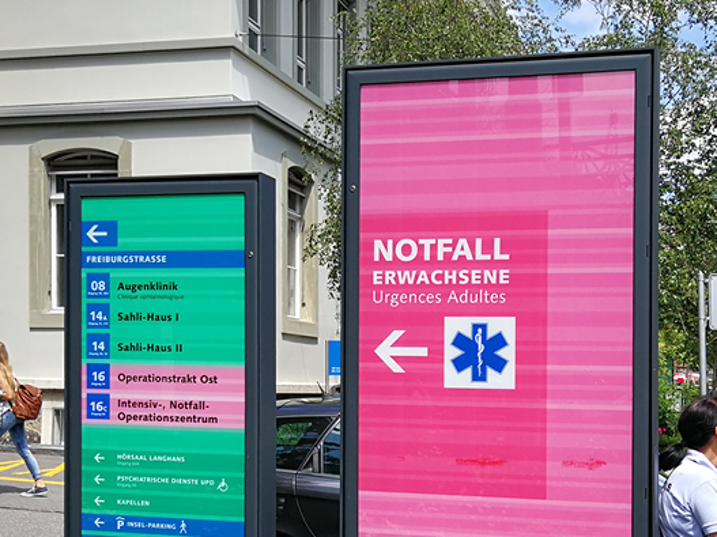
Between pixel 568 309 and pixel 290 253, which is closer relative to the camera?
pixel 568 309

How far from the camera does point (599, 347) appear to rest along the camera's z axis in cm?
445

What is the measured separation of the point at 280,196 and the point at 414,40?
483 cm

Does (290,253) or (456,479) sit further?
(290,253)

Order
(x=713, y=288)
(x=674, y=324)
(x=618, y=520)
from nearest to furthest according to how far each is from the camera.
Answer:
(x=618, y=520) → (x=713, y=288) → (x=674, y=324)

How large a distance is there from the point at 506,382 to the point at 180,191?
5.19 ft

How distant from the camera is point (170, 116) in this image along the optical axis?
1768cm

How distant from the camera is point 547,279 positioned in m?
4.53

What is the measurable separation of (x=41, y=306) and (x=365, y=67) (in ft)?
45.6

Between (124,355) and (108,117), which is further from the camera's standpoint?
(108,117)

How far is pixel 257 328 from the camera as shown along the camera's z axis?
4.81 meters

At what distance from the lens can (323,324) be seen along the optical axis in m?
21.4

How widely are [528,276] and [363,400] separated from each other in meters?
0.83

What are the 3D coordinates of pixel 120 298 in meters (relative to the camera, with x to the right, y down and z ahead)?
(-1.02, 0.13, 5.04)

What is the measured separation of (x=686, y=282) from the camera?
14624 millimetres

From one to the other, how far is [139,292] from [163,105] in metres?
13.0

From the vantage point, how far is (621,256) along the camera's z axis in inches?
176

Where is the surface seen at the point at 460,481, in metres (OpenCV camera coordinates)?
(0.40, 0.84, 4.58)

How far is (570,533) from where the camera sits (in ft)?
14.5

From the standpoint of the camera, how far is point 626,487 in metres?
4.37

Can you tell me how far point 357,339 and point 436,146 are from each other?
84 centimetres

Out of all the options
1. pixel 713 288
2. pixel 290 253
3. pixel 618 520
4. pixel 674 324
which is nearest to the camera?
pixel 618 520

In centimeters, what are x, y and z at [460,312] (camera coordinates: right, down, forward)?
(40, 17, 464)
